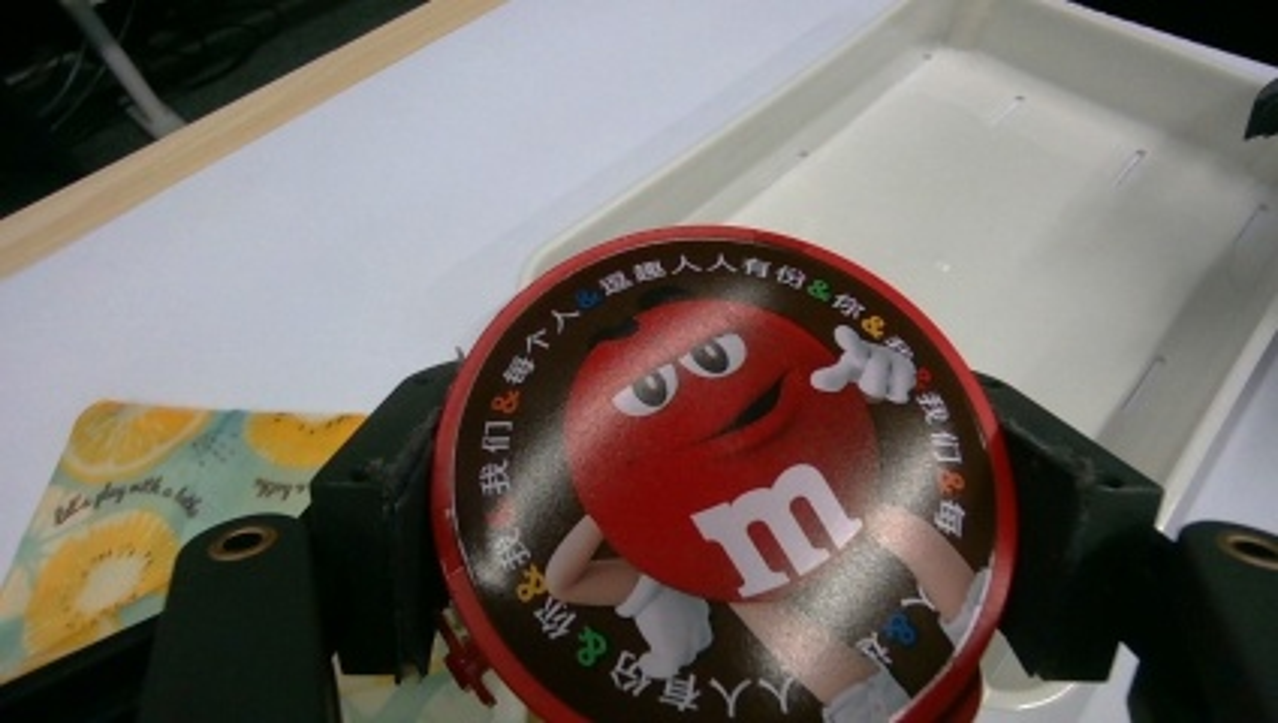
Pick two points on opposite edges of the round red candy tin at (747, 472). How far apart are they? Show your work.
True size ≈ 6.6 cm
Opposite edges: (435, 472), (1008, 472)
Apparent size = 1008 - 435 = 573 px
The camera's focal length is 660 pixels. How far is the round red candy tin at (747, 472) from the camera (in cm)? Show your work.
Depth = focal length · true size / apparent size = 660 · 6.6 / 573 = 7.6 cm
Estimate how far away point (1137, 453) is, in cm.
23.0
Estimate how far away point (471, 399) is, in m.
0.077
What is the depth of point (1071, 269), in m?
0.284
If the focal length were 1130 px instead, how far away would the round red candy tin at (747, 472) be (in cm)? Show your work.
Depth = focal length · true size / apparent size = 1130 · 6.6 / 573 = 13.0 cm
